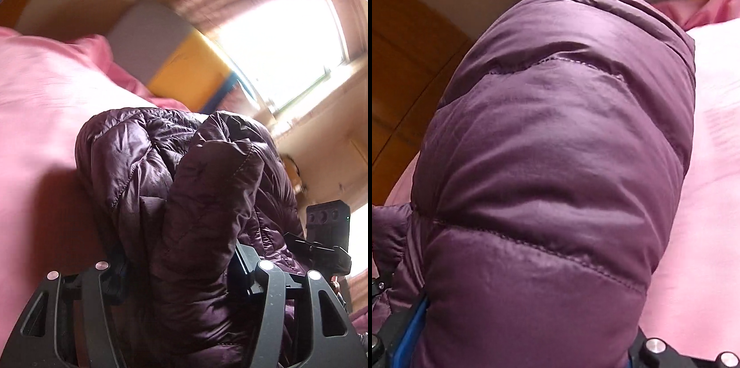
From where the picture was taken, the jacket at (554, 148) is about seventy-seven millimetres away.
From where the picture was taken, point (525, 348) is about sixty-four millimetres away.
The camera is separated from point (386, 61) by one thousand one hundred three millimetres.
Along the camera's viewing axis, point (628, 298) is seventy-eight millimetres out.
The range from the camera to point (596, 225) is seventy-five millimetres.
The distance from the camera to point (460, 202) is eighty-one millimetres.
